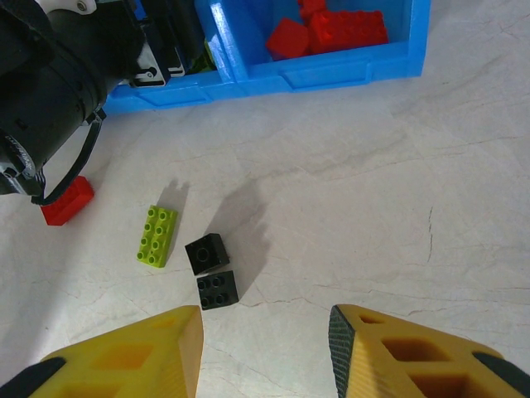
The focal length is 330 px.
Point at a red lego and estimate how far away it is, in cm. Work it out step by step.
Position in the image: (58, 213)
Edges: (46, 220), (89, 185)
Span in the image = sqrt((89 - 46)**2 + (220 - 185)**2) = 55 px
True span ~ 6.8 cm
Depth = focal length * true span / span in the image = 330 * 6.8 / 55 = 40.8 cm
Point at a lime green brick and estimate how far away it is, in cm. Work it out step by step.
Position in the image: (159, 228)
Edges: (149, 264), (164, 209)
Span in the image = sqrt((164 - 149)**2 + (264 - 209)**2) = 57 px
True span ~ 6.1 cm
Depth = focal length * true span / span in the image = 330 * 6.1 / 57 = 35.3 cm
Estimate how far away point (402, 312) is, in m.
0.270
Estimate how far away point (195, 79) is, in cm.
30.3
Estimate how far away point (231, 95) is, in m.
0.318
